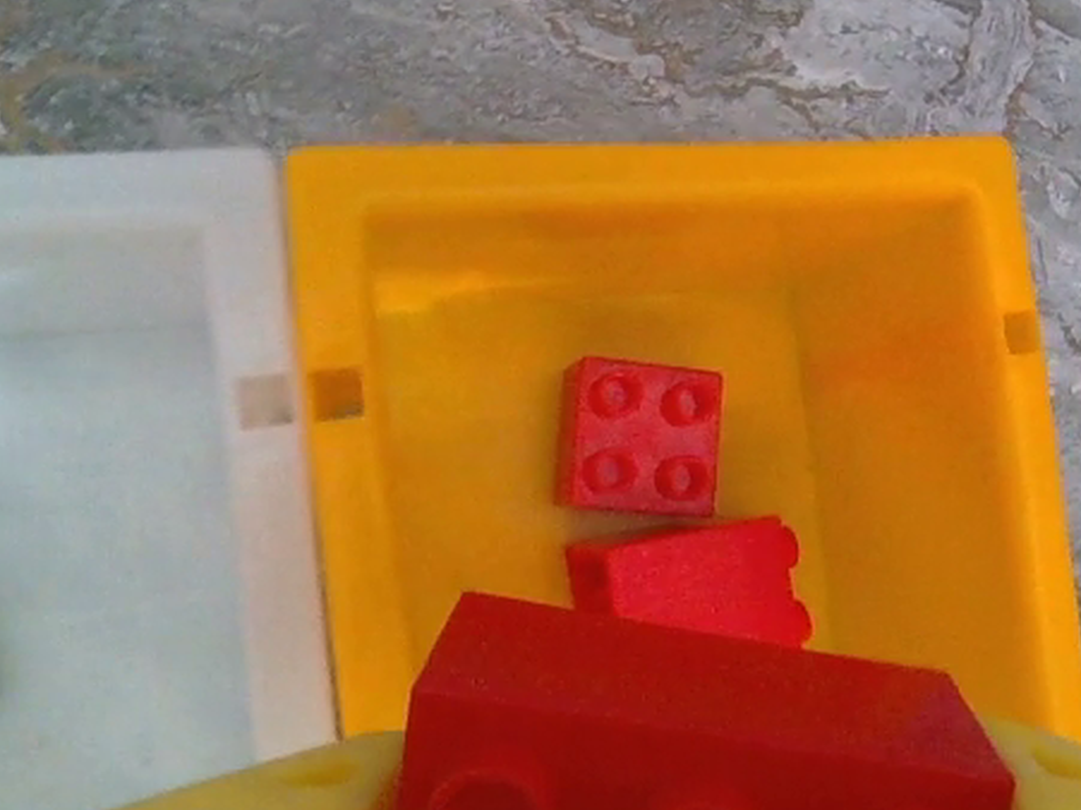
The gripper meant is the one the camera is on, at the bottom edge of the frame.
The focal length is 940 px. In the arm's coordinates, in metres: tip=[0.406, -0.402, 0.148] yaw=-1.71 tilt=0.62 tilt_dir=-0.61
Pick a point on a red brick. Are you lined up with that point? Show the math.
Red brick: at (689, 787)
Where the gripper would land, going straight down: (676, 779)
Gap right in the picture ~ -0.006 m
Gap up in the picture ~ 0.005 m
Picture right, in the arm's axes = (cos(yaw), sin(yaw)) = (cos(-1.71), sin(-1.71)) = (-0.139, -0.990)
Picture up, in the arm's axes = (-sin(yaw), cos(yaw)) = (0.990, -0.139)
Move = gap right * picture right + gap up * picture up = -0.006 * (-0.139, -0.990) + 0.005 * (0.990, -0.139) = (0.006, 0.005) m
New position = tip + move = (0.406, -0.402) + (0.006, 0.005) = (0.412, -0.397) m
Distance to move = sqrt(0.006**2 + 0.005**2) = 0.008 m
Lined up (within 0.02 m)? 0.008 < 0.02, so yes
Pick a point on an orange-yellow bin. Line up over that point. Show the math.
Orange-yellow bin: at (339, 571)
Where the gripper would land, going straight down: (676, 779)
Gap right in the picture ~ -0.033 m
Gap up in the picture ~ 0.019 m
Picture right, in the arm's axes = (cos(yaw), sin(yaw)) = (cos(-1.71), sin(-1.71)) = (-0.139, -0.990)
Picture up, in the arm's axes = (-sin(yaw), cos(yaw)) = (0.990, -0.139)
Move = gap right * picture right + gap up * picture up = -0.033 * (-0.139, -0.990) + 0.019 * (0.990, -0.139) = (0.023, 0.030) m
New position = tip + move = (0.406, -0.402) + (0.023, 0.030) = (0.429, -0.372) m
Distance to move = sqrt(0.023**2 + 0.030**2) = 0.038 m
Lined up to begin with (within 0.02 m)? 0.038 >= 0.02, so no
